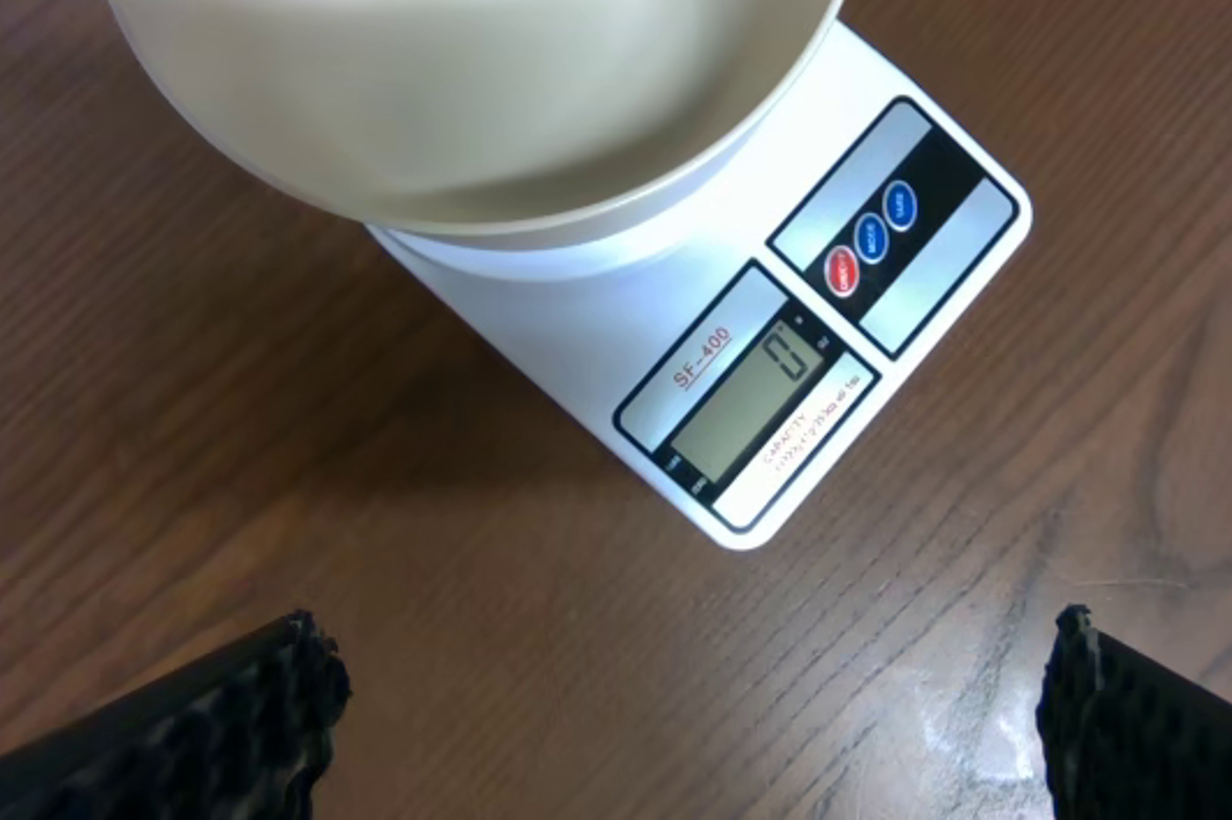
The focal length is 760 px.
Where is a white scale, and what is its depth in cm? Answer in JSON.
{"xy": [726, 343], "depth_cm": 23.4}
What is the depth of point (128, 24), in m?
0.155
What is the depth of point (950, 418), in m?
0.252
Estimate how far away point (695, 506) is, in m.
0.231
